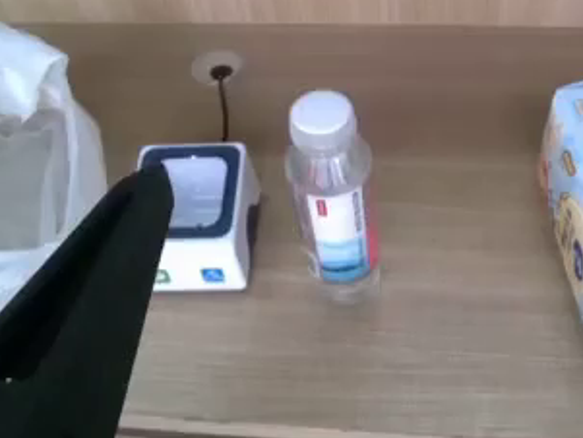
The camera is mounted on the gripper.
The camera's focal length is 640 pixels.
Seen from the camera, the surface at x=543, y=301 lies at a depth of 49.9 cm.
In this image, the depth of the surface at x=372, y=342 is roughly 50.1 cm.
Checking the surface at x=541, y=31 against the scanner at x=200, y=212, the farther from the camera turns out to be the surface at x=541, y=31.
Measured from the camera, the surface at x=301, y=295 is 53.4 cm away.
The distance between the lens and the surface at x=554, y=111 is 49.4 cm.
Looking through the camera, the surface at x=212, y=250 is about 50.7 cm away.
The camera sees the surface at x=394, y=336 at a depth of 50.1 cm.
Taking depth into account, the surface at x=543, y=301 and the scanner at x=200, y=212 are 28.8 cm apart.
